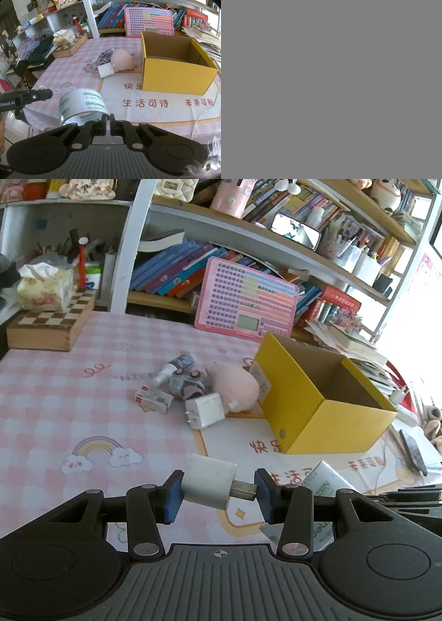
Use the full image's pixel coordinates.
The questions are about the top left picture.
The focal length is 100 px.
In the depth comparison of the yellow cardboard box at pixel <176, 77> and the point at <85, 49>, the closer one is the yellow cardboard box at pixel <176, 77>.
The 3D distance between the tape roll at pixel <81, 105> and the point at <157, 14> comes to 69 cm.
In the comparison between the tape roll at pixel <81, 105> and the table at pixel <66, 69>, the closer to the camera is the tape roll.
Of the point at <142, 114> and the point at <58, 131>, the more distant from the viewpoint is the point at <142, 114>.
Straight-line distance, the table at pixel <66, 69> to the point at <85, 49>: 19 cm.
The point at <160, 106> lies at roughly 26 cm from the camera.
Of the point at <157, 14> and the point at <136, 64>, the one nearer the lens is the point at <136, 64>.
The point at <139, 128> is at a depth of 8 cm.
